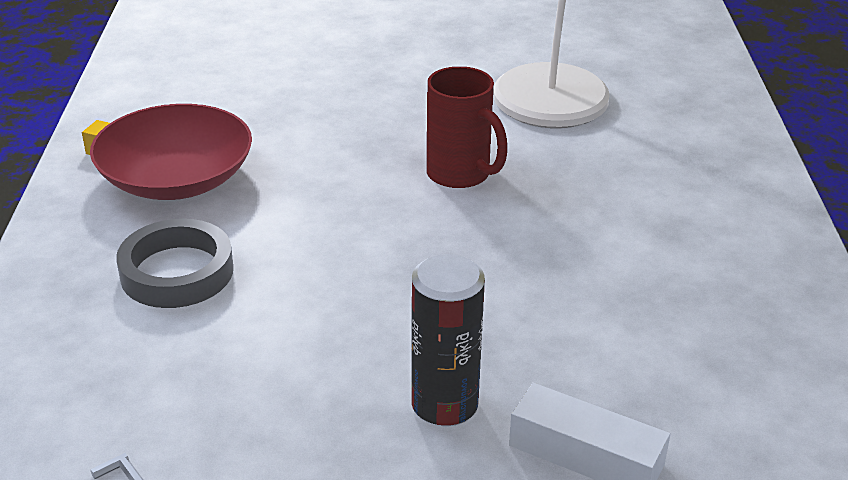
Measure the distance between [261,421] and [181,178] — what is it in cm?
35.7

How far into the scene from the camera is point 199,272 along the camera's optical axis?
1.01m

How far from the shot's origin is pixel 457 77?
1161 millimetres

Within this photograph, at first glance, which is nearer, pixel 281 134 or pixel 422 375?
pixel 422 375

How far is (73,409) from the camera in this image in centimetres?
90.9

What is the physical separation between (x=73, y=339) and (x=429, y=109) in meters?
0.40

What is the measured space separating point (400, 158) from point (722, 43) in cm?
47.9

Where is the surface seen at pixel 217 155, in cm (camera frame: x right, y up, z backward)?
(-21.4, 8.8, -119.7)

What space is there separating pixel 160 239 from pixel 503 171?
0.35 m

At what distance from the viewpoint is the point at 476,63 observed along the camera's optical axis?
4.533 ft

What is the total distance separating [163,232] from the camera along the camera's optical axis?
3.499 ft

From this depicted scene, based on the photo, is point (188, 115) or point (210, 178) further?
point (188, 115)

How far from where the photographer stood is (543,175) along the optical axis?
118.6 cm

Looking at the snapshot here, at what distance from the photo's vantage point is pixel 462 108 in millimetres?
1111

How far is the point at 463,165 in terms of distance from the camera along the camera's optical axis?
115.0 cm

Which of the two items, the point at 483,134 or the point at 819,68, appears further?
the point at 819,68

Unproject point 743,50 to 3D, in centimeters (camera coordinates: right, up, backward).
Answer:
(39.2, 23.2, -141.6)
